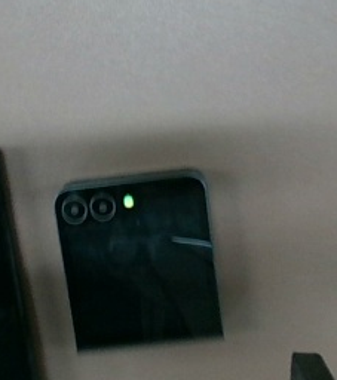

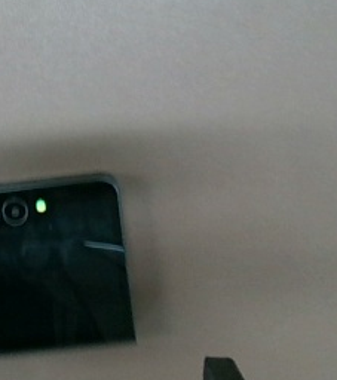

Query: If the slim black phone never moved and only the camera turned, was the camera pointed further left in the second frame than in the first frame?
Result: No
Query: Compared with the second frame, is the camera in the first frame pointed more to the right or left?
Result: Left
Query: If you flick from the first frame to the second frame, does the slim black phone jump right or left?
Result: Left
